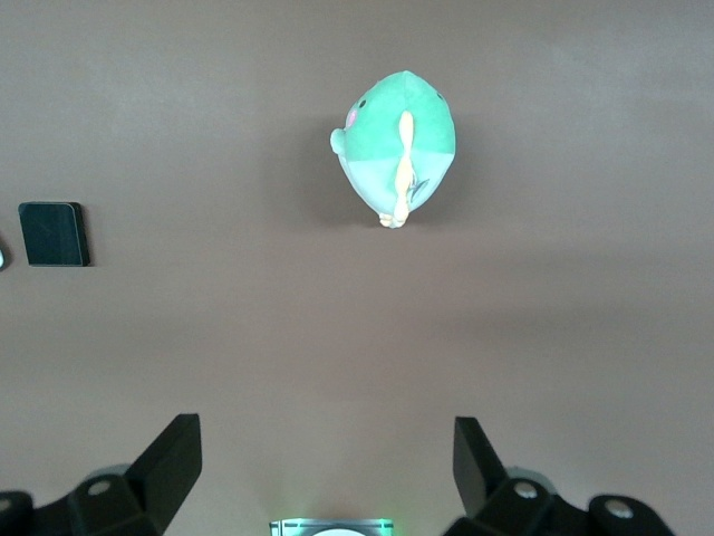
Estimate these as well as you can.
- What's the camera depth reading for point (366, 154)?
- 37.8 cm
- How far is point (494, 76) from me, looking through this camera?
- 52.0 cm
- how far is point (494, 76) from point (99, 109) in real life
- 48.7 cm
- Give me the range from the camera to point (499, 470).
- 11.4 cm
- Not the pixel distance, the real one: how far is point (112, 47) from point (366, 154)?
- 37.0 cm
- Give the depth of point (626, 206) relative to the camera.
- 55.9 cm
